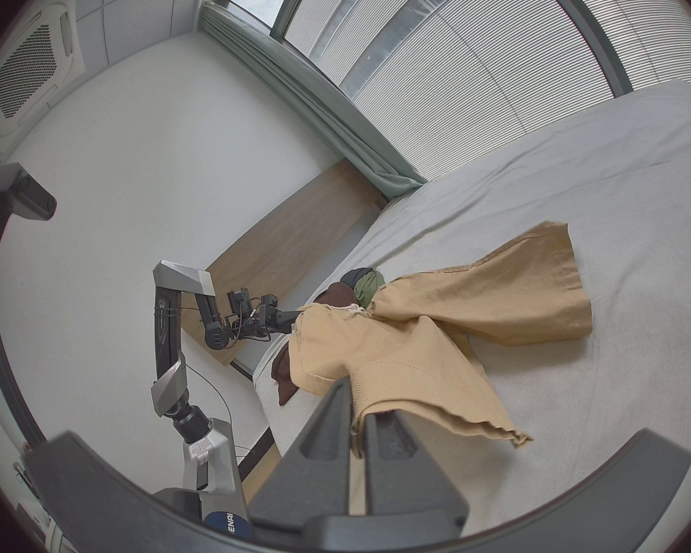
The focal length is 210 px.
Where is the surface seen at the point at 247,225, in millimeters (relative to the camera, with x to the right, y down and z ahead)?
(-539, -275, 1078)

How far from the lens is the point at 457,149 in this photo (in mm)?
1001

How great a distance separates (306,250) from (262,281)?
30.8cm

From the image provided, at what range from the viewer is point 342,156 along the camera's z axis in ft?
4.574

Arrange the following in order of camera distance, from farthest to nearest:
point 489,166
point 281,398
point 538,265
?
1. point 489,166
2. point 281,398
3. point 538,265

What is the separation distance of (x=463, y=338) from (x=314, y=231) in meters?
1.062

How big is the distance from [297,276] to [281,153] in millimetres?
811

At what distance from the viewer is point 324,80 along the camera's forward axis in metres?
1.016

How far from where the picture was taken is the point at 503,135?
790 mm

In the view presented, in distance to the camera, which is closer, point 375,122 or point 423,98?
point 423,98

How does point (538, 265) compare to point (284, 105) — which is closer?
point (538, 265)

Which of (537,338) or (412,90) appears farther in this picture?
(412,90)

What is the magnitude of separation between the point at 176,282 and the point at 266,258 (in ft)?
2.365

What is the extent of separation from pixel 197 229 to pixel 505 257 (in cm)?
125.6

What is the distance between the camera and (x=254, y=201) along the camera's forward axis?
3.635ft

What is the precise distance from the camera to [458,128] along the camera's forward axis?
910 millimetres

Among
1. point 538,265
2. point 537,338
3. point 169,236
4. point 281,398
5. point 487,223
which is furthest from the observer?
point 169,236

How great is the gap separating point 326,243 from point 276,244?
29.8 centimetres

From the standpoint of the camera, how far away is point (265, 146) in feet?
3.803

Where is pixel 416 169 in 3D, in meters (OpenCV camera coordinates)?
(0.463, -0.703, 1.232)

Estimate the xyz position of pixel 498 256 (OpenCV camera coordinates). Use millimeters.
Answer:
(259, -32, 302)

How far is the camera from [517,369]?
0.668 feet

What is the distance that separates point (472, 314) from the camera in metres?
0.277
